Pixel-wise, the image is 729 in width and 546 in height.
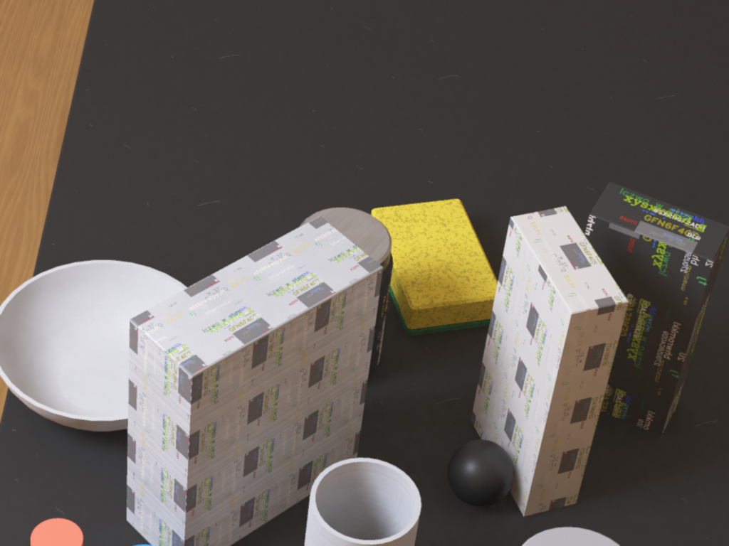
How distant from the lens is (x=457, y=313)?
1447mm

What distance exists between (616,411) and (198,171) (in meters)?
0.391

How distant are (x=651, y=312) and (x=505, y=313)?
107mm

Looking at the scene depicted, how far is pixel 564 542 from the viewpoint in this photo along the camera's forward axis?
3.891 feet

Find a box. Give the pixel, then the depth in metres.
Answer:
(547, 356), 1.248 metres

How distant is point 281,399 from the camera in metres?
1.232

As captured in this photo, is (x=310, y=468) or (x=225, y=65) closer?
(x=310, y=468)

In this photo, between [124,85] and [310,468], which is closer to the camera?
[310,468]

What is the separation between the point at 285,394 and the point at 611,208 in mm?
258

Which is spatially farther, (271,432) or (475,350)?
(475,350)

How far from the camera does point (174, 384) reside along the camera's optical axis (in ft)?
3.821

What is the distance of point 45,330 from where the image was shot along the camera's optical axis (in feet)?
4.594

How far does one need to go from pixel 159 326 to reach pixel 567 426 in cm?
28.6

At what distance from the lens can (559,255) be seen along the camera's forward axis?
1238 mm

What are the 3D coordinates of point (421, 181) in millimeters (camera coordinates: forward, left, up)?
(1578, -45, 73)

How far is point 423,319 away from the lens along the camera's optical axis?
4.730ft

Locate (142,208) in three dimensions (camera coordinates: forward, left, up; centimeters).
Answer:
(152.4, 17.1, 5.0)

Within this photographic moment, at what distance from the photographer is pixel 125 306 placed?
1.419 metres
